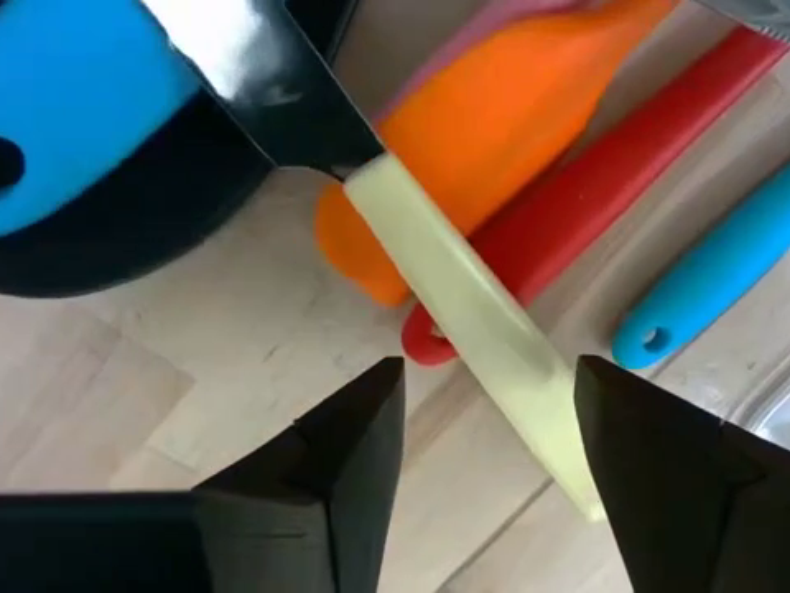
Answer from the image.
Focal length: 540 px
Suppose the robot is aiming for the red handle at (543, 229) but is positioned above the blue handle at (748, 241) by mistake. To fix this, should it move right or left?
left
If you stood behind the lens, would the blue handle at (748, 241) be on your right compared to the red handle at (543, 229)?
yes
